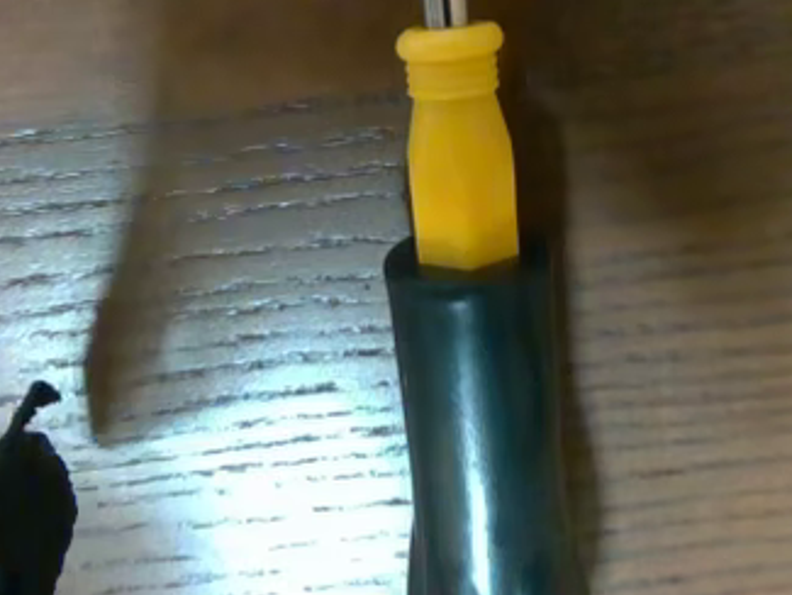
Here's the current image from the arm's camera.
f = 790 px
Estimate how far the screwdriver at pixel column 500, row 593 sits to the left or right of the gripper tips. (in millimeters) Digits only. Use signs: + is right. 7
